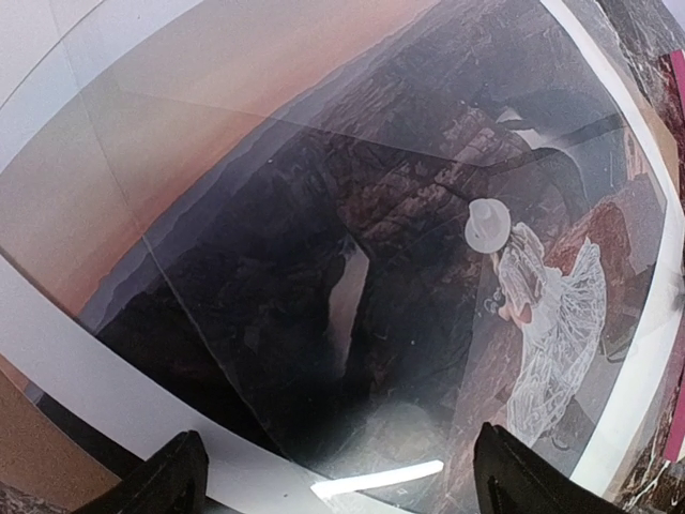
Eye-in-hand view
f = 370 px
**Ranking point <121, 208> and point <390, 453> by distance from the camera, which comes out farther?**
I'd go with point <390, 453>.

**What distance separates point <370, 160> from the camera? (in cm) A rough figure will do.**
It's 12 cm away.

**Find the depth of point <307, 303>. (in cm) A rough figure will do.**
The depth is 11 cm.

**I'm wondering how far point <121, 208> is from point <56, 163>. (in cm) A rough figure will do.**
Straight line: 3 cm.

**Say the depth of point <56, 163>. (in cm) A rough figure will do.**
Maybe 8 cm.

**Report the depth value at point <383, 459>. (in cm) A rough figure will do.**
Looks like 11 cm.

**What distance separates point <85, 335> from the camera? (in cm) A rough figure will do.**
9 cm or so.

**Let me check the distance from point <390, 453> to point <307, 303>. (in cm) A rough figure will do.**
The distance is about 6 cm.

